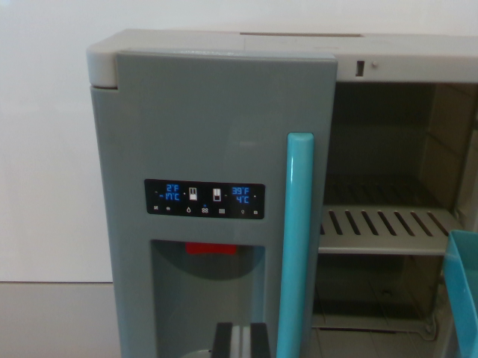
<question>Between the slatted shelf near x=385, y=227 and the teal handle, which is nearer the lens? Answer in a sentence.</question>
<answer>In this photo, of the teal handle and the slatted shelf, the one closer to the camera is the teal handle.</answer>
<question>Please compute the straight-line distance between the slatted shelf and the teal handle near x=299, y=239. Answer in a sentence.</question>
<answer>Between the slatted shelf and the teal handle, the distance is 162 millimeters.</answer>
<question>Give me the longest visible dimension of the temperature display. Answer in a sentence.</question>
<answer>The maximum extent of the temperature display is roughly 87 millimeters.</answer>
